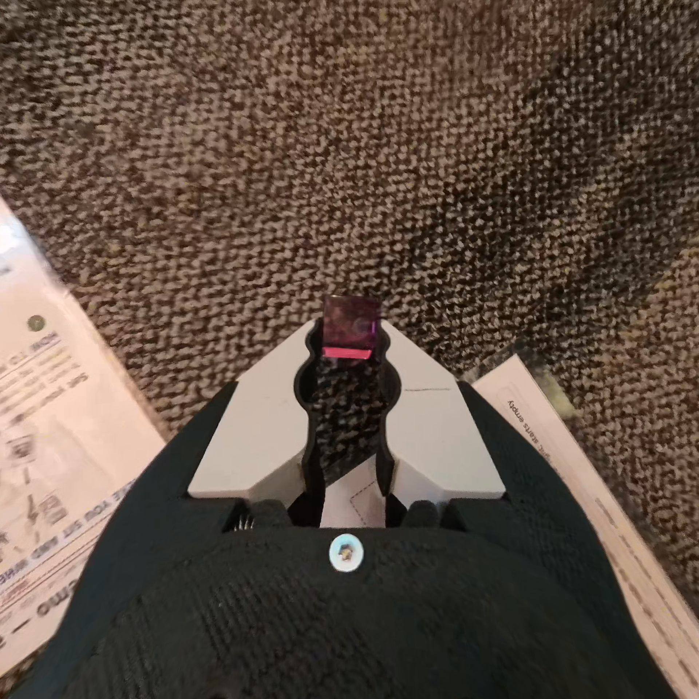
Prompt: Compute the depth of the spot at pixel column 389, row 193 in camera coordinates. In centimeters, please.
Response: Roughly 17.6 cm.

Prompt: Which is farther from the spot the photo was taken from, the small translucent purple cube at column 350, row 331 or the spot at pixel column 317, row 185?
Response: The spot at pixel column 317, row 185.

Prompt: How far is the spot at pixel column 534, row 34 from me, looking through this camera? In centimeters, please.
Response: Roughly 19.6 cm.

Prompt: What's the range from the camera to the spot at pixel column 449, row 47? In centimeters, please.
Response: Roughly 19.0 cm.

Prompt: Please report the distance between the lens and the spot at pixel column 67, row 70. In centimeters, please.
Response: Roughly 16.6 cm.

Prompt: What's the straight distance from the small translucent purple cube at column 350, row 331 over to the spot at pixel column 317, row 185? In centimeters, please.
Response: Roughly 9.8 cm.

Prompt: The spot at pixel column 67, row 70 and the spot at pixel column 449, row 47: distance? In centimeters, please.
Response: Roughly 22.8 cm.

Prompt: How far does the spot at pixel column 378, row 385 lie from the point of view of this shot? In centimeters, please.
Response: Roughly 16.4 cm.

